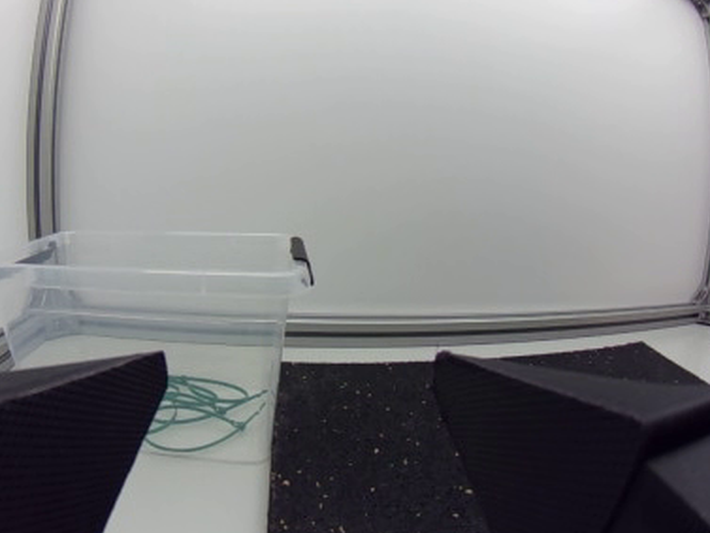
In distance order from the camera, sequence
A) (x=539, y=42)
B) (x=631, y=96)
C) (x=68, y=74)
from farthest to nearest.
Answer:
(x=631, y=96), (x=539, y=42), (x=68, y=74)

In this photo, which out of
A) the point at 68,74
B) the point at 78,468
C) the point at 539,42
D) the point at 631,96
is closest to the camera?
the point at 78,468

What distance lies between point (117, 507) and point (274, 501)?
0.120 meters

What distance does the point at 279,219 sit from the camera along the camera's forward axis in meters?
0.608

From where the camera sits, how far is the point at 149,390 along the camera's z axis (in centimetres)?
9.0

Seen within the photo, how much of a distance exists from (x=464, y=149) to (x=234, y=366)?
48.0cm

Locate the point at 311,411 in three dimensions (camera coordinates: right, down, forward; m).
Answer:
(-0.041, 0.145, 0.408)

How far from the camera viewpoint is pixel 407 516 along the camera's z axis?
0.888ft

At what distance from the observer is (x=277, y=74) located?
0.559m

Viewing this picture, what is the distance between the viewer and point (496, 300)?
692mm

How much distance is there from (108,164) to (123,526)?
0.508m

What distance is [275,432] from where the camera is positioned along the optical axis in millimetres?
367

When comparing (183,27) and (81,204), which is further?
(81,204)

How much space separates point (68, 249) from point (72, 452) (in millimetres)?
444

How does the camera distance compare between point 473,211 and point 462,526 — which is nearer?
point 462,526

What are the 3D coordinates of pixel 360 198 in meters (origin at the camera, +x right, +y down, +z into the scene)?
(0.009, -0.099, 0.620)

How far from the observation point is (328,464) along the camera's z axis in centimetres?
32.8

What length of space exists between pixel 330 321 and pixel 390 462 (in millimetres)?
297

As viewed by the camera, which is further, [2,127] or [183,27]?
[183,27]

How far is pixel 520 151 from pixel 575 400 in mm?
664

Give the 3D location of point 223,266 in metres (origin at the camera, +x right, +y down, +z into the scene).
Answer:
(-0.140, 0.000, 0.441)

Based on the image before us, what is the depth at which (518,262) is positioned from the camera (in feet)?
2.244

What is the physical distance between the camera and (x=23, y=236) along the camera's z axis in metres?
0.488
